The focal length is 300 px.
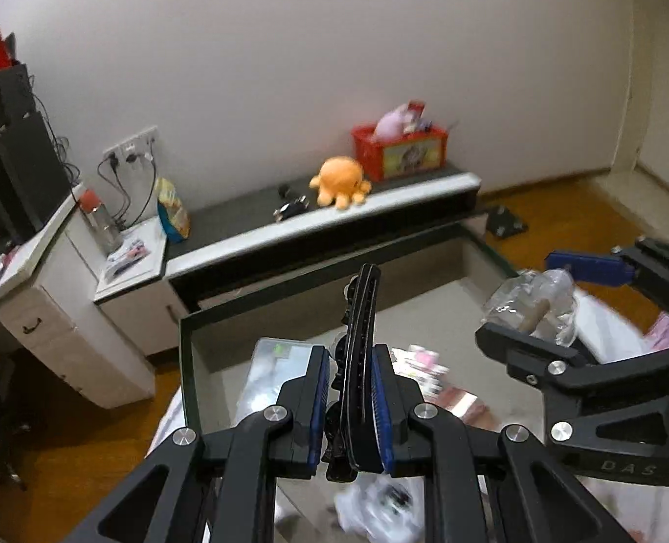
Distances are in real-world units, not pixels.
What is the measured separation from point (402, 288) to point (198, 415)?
8.35 inches

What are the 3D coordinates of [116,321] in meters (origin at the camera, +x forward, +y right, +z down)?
(0.861, -0.783, 0.173)

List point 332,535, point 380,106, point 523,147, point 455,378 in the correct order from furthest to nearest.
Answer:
1. point 523,147
2. point 380,106
3. point 455,378
4. point 332,535

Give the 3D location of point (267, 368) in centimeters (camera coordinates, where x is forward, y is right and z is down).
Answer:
(21.3, -5.0, 7.2)

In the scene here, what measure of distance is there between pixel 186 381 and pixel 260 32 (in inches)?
42.56

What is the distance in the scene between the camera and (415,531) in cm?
11.0

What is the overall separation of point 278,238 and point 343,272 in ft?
2.245

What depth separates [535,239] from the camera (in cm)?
134.7

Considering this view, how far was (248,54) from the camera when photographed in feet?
2.663

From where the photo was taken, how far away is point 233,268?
36.27 inches

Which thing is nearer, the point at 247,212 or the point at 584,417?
the point at 584,417

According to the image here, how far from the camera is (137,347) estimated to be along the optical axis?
0.978m

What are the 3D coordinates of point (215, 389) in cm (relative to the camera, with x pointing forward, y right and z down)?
(23.6, -10.5, 10.2)

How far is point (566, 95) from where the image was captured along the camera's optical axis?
1.279 m

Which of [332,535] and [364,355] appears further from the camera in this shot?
[332,535]

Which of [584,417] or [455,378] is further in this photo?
[455,378]

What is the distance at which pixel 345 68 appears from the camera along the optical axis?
955mm

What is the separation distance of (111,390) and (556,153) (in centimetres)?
284.2

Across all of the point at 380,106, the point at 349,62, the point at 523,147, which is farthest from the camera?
the point at 523,147

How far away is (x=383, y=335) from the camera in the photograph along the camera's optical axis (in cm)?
26.2

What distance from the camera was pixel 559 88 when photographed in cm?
123.1

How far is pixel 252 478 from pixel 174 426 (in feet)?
0.746

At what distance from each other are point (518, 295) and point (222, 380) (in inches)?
9.36
